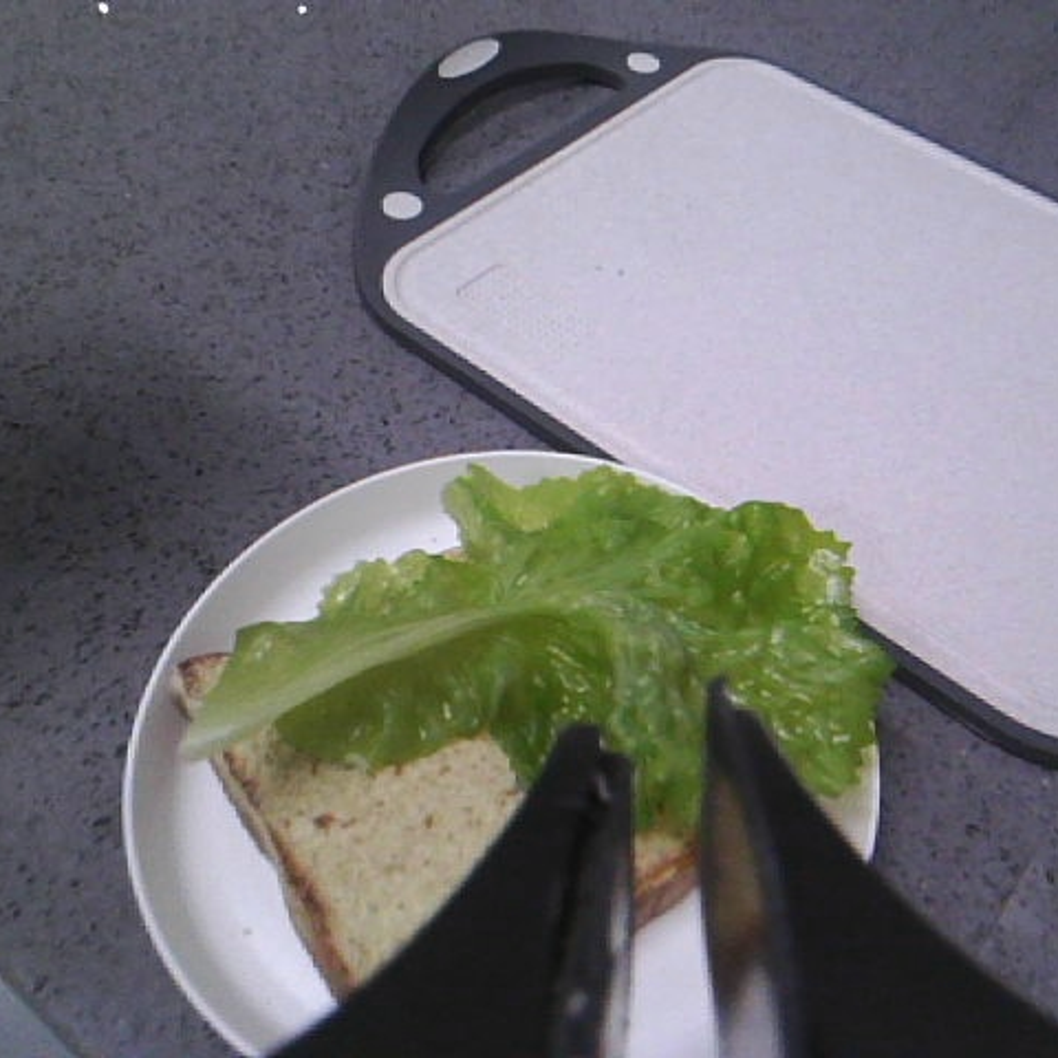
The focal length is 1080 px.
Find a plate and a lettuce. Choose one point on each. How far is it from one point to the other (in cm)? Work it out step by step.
Plate: at (203, 882), depth: about 25.6 cm
Lettuce: at (600, 594), depth: about 27.4 cm
Gap across the image: about 11.3 cm
Depth gap = 27.4 - 25.6 = 1.8 cm
Total distance = sqrt(gap across the image^2 + depth gap^2) = sqrt(11.3^2 + 1.8^2) = 11.4 cm
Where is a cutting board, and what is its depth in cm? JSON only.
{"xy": [739, 287], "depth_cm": 41.6}
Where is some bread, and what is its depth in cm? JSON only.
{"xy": [371, 849], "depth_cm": 24.6}
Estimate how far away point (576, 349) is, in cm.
38.6
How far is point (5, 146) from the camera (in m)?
0.434
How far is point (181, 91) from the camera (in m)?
0.470
